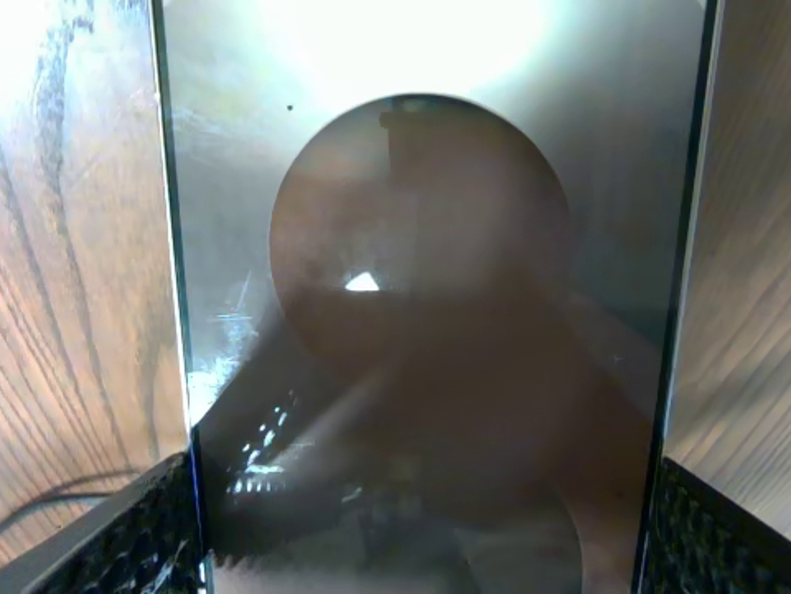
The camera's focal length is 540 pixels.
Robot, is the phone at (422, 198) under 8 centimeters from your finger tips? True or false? true
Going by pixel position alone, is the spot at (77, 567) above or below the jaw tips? below
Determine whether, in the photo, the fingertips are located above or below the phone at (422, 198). below
